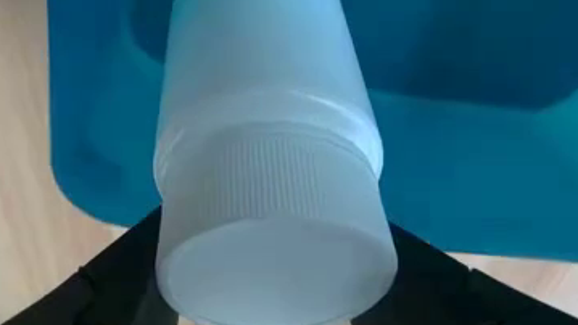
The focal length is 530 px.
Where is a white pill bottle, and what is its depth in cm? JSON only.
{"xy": [263, 132], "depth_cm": 8.0}
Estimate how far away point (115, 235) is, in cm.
23.1
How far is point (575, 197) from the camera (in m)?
0.17
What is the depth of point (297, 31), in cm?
9.7
